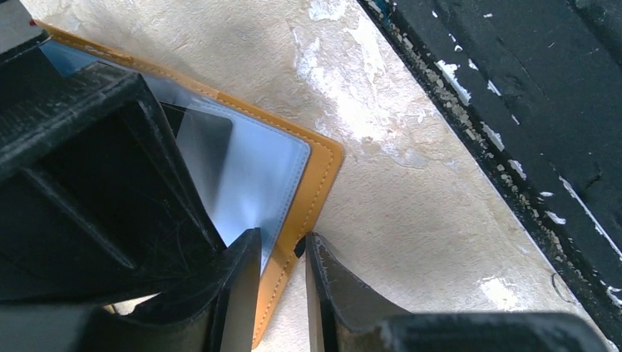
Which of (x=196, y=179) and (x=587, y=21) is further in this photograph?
(x=196, y=179)

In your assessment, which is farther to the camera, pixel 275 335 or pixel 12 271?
pixel 275 335

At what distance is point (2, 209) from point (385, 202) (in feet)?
0.380

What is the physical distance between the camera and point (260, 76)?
0.478 ft

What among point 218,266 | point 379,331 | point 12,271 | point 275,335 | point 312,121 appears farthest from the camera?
point 275,335

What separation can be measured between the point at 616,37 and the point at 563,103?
0.022 meters

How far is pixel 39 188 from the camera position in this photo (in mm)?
76

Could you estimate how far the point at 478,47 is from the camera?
11.9 centimetres

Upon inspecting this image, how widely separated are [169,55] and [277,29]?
0.170ft

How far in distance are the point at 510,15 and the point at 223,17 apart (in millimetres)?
105

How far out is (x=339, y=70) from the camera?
137 mm

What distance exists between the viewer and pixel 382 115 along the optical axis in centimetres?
13.5

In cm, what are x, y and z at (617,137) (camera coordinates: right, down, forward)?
(9.5, -1.2, 11.2)

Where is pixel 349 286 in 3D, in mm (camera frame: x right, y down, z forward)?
(9, 27, 88)

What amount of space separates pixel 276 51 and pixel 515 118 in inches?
3.55

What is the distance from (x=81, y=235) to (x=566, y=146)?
0.145m

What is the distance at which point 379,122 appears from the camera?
5.34 inches

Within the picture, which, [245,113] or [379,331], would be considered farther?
[245,113]

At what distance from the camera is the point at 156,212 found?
0.098 meters

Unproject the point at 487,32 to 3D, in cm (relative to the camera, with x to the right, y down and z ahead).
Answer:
(5.7, -4.7, 11.8)

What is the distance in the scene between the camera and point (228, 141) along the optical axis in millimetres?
150

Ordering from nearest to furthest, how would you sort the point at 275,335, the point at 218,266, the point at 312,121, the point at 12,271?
the point at 12,271 → the point at 218,266 → the point at 312,121 → the point at 275,335

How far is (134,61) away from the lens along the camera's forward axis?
0.525 feet
